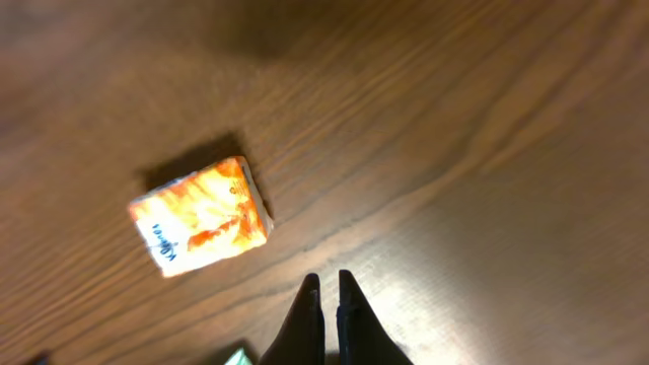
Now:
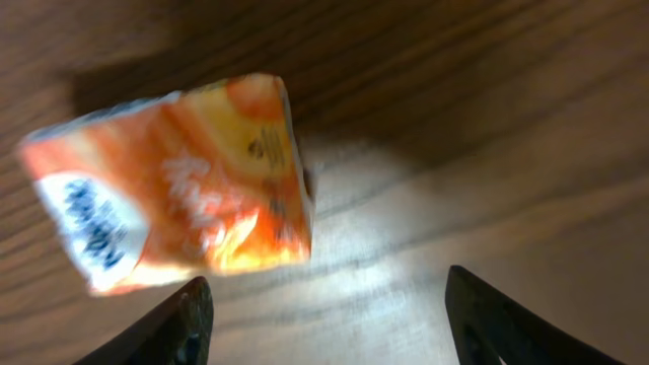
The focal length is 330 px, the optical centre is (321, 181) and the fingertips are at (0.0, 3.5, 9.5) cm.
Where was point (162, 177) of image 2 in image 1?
[193, 211]
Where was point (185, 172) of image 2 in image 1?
[202, 207]
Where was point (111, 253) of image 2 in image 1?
[171, 254]
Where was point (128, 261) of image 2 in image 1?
[179, 256]
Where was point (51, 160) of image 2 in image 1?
[141, 211]
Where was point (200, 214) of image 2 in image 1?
[211, 226]
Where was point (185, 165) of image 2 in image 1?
[202, 204]
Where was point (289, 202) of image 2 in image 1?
[253, 214]
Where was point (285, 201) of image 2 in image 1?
[251, 214]
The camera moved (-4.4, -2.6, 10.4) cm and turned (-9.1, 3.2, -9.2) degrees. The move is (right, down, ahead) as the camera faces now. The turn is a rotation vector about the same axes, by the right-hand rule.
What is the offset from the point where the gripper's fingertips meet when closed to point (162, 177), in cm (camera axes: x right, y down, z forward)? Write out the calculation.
In image 1: (193, 211)
Lens distortion: small
Without the rotation = (193, 211) rotated by (9.1, -3.2, 9.2) degrees = (172, 136)
Disparity in y = 136 - 177 = -41 px
Pixels from centre = 136 - 181 = -45 px
Depth = (focal length * move down - pixels from centre * move ahead) / disparity = (330 * (-2.6) - (-45) * 10.4) / (-41) = (-858 - (-468)) / (-41) = -390 / (-41) = 9.5 cm
Right of the camera = (x - centre x) * depth / focal length = (162 - 321) * 9.5 / 330 = -4.6 cm
Down from the camera = (y - centre y) * depth / focal length = (177 - 181) * 9.5 / 330 = -0.1 cm
From the fingertips = (right, down, depth) - fingertips = (-4.6, -0.1, 9.5) - (0.0, 3.5, 9.5) = (-4.6, -3.6, 0.0) cm
Between the fingers? no
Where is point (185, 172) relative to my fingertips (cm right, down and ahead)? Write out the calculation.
In image 1: (202, 207)
Lens distortion: small
Without the rotation = (202, 207) rotated by (9.1, -3.2, 9.2) degrees = (182, 133)
Disparity in y = 133 - 172 = -39 px
Pixels from centre = 133 - 181 = -48 px
Depth = (focal length * move down - pixels from centre * move ahead) / disparity = (330 * (-2.6) - (-48) * 10.4) / (-39) = (-858 - (-499.2)) / (-39) = -358.8 / (-39) = 9.2 cm
Right of the camera = (x - centre x) * depth / focal length = (185 - 321) * 9.2 / 330 = -3.8 cm
Down from the camera = (y - centre y) * depth / focal length = (172 - 181) * 9.2 / 330 = -0.3 cm
From the fingertips = (right, down, depth) - fingertips = (-3.8, -0.3, 9.2) - (0.0, 3.5, 9.5) = (-3.8, -3.8, -0.3) cm
Between the fingers? no
